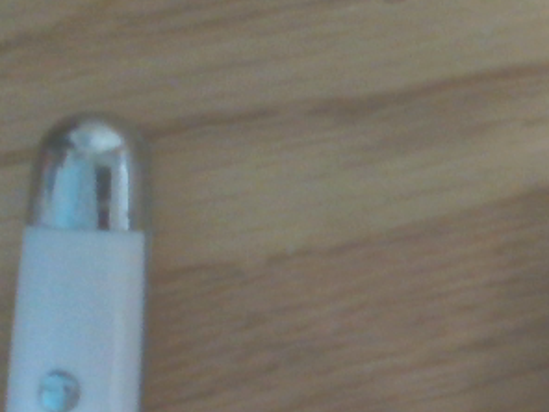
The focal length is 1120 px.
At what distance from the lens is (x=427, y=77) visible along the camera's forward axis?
156 mm

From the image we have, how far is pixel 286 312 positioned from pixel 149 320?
19mm

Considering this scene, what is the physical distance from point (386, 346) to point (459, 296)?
1.2cm

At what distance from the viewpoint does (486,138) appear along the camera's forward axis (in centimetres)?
15.6

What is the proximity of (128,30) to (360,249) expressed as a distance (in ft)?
0.147

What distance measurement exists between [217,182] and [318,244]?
17 millimetres

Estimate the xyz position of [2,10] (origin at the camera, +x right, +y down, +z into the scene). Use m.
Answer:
(-0.038, -0.027, 0.161)

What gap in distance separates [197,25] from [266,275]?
0.120 feet

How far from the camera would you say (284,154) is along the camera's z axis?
0.521 ft

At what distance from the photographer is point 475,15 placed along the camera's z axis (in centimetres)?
15.5

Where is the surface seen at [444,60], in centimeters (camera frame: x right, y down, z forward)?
(2.4, -2.1, 15.6)

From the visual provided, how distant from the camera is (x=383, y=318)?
15.9cm

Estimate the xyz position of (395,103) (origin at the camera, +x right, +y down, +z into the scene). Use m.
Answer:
(0.017, -0.014, 0.157)

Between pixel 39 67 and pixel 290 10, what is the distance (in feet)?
0.118

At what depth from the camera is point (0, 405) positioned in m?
0.164

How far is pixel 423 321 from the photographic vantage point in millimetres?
158

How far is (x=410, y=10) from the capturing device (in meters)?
0.156

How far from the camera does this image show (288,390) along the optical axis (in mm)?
161
